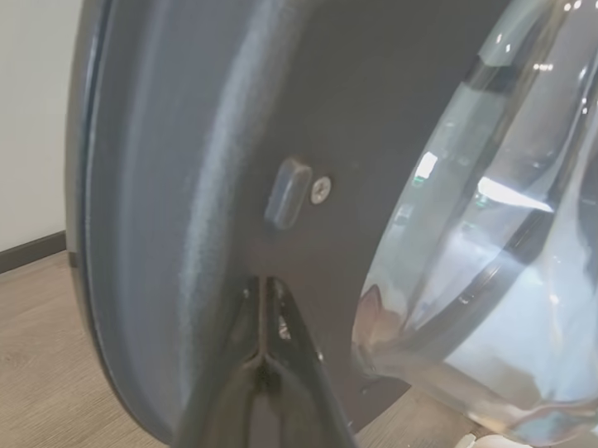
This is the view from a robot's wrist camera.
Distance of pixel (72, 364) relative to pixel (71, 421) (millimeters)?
103 mm

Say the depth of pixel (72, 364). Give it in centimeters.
64.5 cm

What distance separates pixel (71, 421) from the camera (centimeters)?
56.9 cm

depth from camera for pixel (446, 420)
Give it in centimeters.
66.0 cm

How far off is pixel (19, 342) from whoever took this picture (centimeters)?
65.8 cm

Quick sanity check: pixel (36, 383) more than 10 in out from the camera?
Yep

